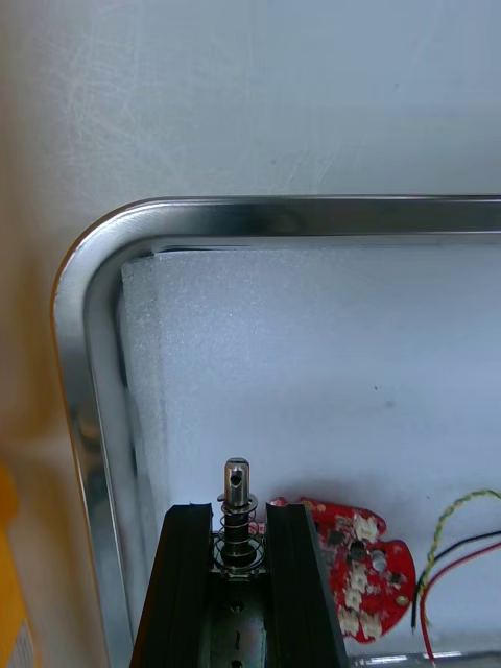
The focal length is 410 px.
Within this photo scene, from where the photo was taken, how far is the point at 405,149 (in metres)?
0.148

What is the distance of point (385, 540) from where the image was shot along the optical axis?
0.198 metres

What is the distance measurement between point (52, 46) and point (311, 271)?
0.378ft

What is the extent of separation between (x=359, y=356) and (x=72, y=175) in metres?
0.128

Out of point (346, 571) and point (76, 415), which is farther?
point (346, 571)

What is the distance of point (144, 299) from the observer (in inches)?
6.05

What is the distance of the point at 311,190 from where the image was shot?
15.0cm

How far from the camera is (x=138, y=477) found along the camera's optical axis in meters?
0.174

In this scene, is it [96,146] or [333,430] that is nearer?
[96,146]

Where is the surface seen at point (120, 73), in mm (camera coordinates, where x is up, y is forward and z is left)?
(83, 135, 40)

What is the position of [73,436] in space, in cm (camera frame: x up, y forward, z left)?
(-4.0, 14.3, 5.9)

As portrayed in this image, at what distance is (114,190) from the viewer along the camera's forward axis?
146 millimetres

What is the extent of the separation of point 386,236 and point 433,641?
0.230 m

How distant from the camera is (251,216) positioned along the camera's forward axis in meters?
0.122

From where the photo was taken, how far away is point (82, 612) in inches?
8.06

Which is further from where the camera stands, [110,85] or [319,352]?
[319,352]

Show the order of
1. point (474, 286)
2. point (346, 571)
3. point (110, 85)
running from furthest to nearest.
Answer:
point (346, 571) → point (474, 286) → point (110, 85)

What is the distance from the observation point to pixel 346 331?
0.536 feet

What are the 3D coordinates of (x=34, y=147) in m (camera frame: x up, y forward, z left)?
(0.061, 0.140, 0.071)

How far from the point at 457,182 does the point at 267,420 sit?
11.9cm

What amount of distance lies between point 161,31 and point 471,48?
0.346ft

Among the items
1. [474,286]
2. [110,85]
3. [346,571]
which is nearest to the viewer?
[110,85]

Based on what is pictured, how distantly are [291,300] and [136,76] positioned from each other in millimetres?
94
